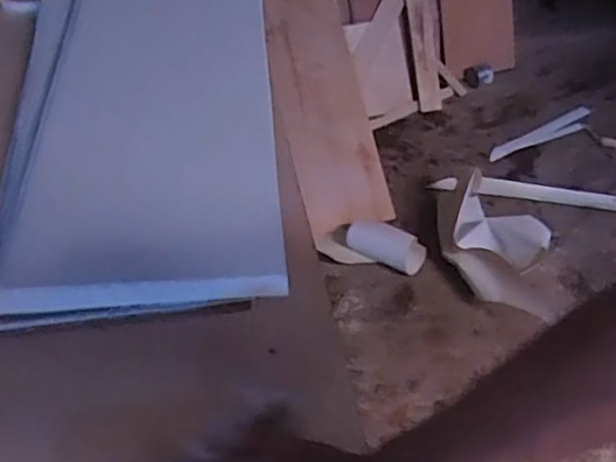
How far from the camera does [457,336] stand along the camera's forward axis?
1607 mm

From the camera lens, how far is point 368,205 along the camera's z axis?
73.48 inches

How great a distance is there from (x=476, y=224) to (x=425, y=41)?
0.747 m

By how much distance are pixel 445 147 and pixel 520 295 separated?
0.681 m

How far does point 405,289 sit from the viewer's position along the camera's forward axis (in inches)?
66.26

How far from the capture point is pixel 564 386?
39.5 centimetres

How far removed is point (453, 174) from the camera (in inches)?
80.30

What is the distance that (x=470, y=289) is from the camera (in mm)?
1662

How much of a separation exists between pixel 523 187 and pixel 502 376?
1.669 m

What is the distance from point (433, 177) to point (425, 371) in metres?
0.705

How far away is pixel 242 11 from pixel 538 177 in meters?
1.386

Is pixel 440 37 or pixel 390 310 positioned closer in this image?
pixel 390 310

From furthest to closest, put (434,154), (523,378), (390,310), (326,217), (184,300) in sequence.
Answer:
1. (434,154)
2. (326,217)
3. (390,310)
4. (184,300)
5. (523,378)

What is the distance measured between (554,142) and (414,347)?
3.097 ft

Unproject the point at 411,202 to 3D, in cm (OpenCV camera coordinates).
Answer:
(30.3, -8.4, 194.1)

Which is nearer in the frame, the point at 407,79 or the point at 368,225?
the point at 368,225

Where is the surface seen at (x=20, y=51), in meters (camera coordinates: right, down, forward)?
(-0.413, -0.257, 0.934)

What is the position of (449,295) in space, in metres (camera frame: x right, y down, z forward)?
(0.354, 0.162, 1.657)

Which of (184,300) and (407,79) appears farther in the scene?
(407,79)

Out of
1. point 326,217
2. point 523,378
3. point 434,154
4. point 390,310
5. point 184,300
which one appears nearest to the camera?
point 523,378

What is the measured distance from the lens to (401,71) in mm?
2182

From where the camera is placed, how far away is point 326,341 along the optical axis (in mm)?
708

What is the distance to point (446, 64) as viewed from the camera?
2.348 m
